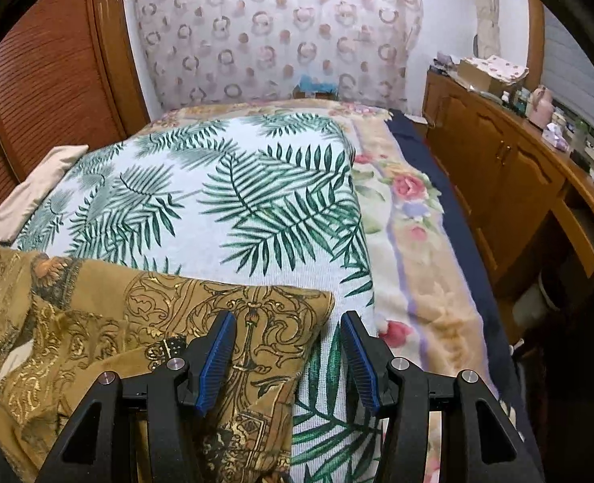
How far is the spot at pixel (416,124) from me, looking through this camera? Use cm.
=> Estimated at 161.9 centimetres.
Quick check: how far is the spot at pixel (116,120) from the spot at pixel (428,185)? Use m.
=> They're about 1.508 metres apart.
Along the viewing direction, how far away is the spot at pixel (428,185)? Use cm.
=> It's roughly 67.8 centimetres from the lens.
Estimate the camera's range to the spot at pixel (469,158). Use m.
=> Roughly 1.138 metres from the viewpoint.
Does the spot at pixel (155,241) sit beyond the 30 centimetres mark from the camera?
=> No.
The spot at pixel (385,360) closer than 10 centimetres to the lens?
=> Yes.
